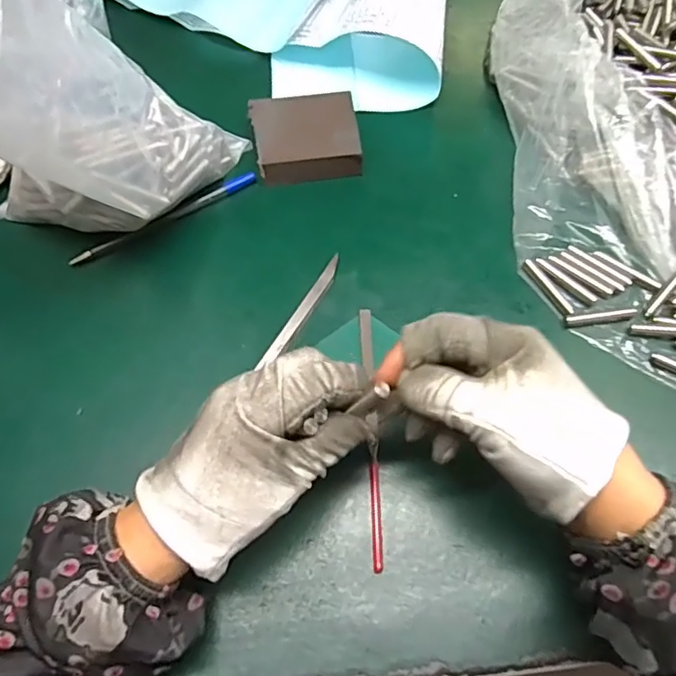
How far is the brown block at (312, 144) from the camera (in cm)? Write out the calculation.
Edge pixels: (253, 142), (358, 129)
True size ~ 8.3 cm
Apparent size = sqrt((358 - 253)**2 + (142 - 129)**2) = 106 px
Focal length ~ 560 px
Distance from the camera = focal length * true size / apparent size = 560 * 8.3 / 106 = 43.8 cm
